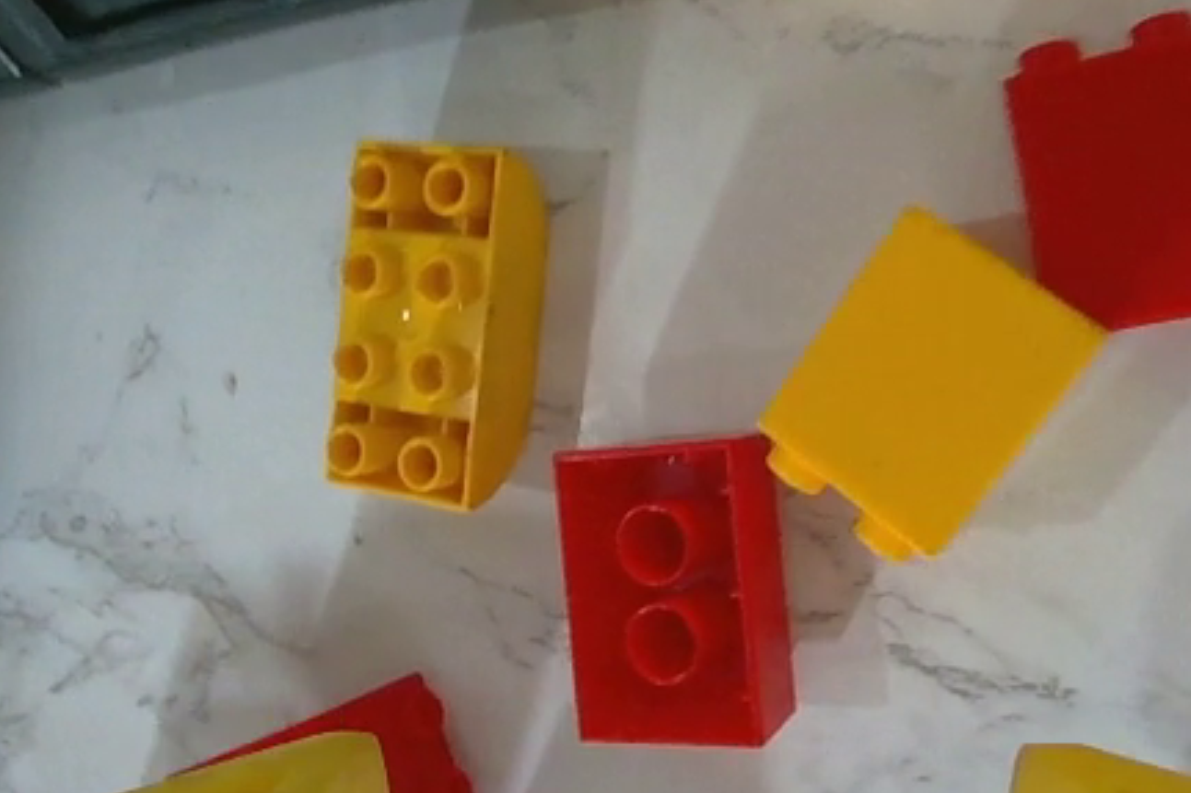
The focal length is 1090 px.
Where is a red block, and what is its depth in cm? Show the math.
Location: (1139, 139)
Endpoints: (1117, 52), (1170, 320)
Span in the image = sqrt((1170 - 1117)^2 + (320 - 52)^2) = 273 px
Real span: about 3.8 cm
Distance = focal length * real span / span in the image = 1090 * 3.8 / 273 = 15.2 cm
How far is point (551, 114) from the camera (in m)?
0.204
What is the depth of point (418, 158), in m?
0.193
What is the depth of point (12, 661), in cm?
26.0
